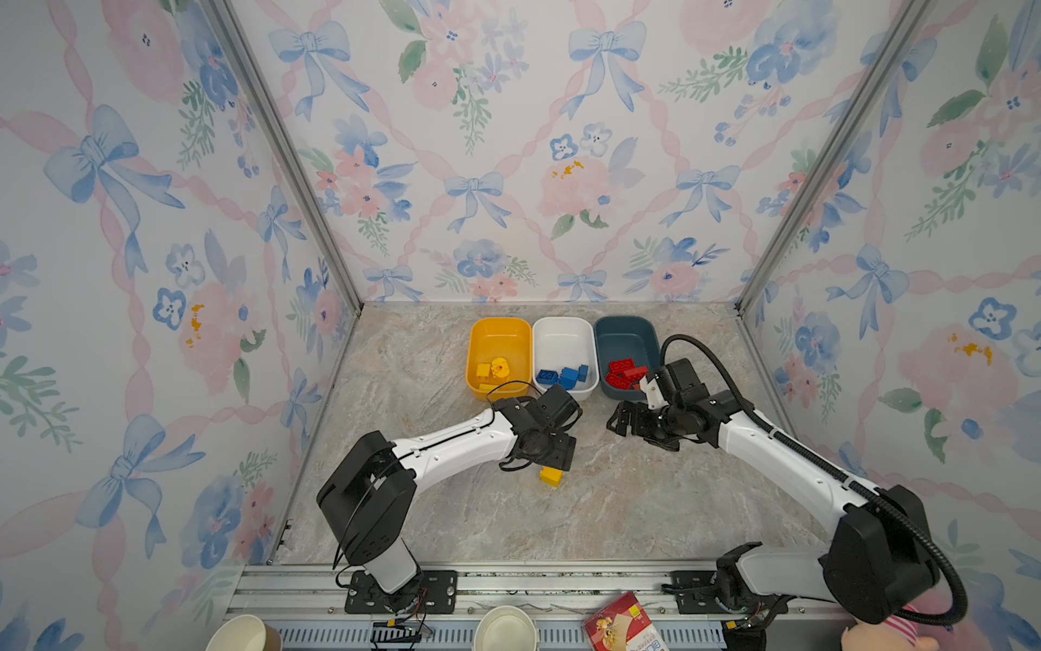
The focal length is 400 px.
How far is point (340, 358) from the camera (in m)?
1.164
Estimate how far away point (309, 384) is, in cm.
101.8
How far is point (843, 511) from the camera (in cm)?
43.7
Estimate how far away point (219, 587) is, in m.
0.720
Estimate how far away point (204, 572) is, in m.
0.683
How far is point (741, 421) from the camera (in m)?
0.568
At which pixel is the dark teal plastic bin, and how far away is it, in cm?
(634, 338), 113.4 cm
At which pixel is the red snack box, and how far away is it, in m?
(623, 623), 0.695 m
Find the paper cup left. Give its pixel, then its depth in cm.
(242, 630), 64.7 cm
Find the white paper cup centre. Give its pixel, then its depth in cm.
(510, 627), 72.7 cm
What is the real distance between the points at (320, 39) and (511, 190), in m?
0.459
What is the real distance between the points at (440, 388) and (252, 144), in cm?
65.0
